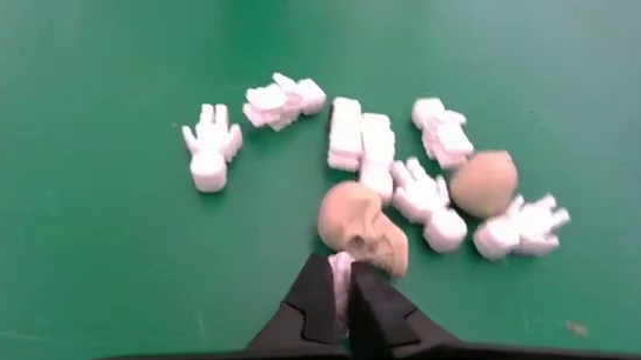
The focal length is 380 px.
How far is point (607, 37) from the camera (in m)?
0.21
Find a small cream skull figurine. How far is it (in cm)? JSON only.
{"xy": [358, 230], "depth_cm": 11.1}
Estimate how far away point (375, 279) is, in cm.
8.9
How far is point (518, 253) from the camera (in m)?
0.13
